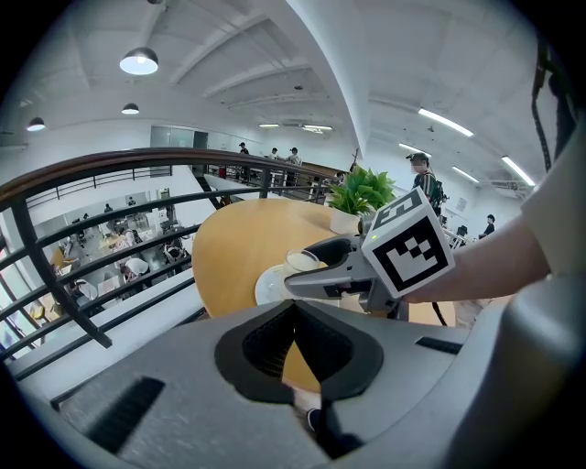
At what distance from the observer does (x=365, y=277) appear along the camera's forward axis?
122 mm

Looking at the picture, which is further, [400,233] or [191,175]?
[191,175]

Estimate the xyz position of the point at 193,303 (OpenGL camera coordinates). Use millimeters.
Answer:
(-674, -475, -758)

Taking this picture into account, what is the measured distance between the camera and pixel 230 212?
0.511m

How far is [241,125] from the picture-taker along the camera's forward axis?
537.2 cm

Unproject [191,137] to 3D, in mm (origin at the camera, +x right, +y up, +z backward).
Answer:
(-4195, 3961, -4272)

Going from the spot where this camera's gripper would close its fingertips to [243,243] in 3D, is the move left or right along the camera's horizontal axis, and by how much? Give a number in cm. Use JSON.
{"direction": "left", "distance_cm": 14.0}

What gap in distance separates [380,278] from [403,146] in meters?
6.400

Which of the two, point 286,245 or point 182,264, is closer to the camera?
point 286,245

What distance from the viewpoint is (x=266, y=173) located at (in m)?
0.984

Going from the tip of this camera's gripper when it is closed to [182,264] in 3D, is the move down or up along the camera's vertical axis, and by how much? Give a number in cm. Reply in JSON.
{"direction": "down", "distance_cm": 12.1}

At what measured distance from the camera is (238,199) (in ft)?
15.403

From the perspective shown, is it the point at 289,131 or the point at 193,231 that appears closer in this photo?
the point at 193,231

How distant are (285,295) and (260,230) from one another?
0.267 meters

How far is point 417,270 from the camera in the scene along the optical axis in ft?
0.301

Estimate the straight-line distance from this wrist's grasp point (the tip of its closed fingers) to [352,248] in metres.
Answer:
0.115

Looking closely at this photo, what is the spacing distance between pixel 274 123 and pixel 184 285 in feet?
22.978

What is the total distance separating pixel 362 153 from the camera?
430.7cm

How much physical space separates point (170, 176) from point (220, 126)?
2.996 meters

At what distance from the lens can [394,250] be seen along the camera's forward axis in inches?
3.80

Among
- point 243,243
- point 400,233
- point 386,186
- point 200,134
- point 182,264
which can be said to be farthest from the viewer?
point 200,134

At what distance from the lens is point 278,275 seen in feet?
0.874

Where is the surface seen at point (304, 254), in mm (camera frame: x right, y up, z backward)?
(18, -34, -223)

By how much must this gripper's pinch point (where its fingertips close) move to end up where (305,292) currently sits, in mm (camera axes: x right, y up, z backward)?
(7, -21, -56)

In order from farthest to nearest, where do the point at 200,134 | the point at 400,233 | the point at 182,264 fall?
the point at 200,134
the point at 182,264
the point at 400,233

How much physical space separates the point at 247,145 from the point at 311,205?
7004 millimetres

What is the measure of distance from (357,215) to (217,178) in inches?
221.95
